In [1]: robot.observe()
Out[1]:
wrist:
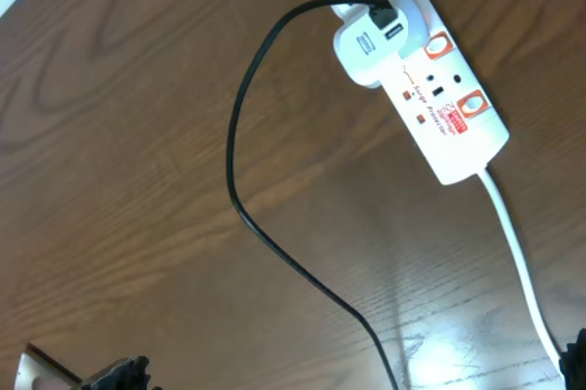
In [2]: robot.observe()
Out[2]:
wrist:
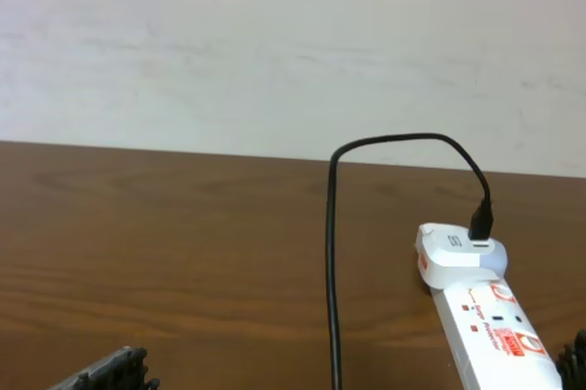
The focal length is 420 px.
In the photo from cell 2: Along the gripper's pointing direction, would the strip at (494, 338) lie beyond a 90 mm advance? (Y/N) Y
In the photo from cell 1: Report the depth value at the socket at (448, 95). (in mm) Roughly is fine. approx. 340 mm
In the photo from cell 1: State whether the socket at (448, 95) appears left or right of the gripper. right
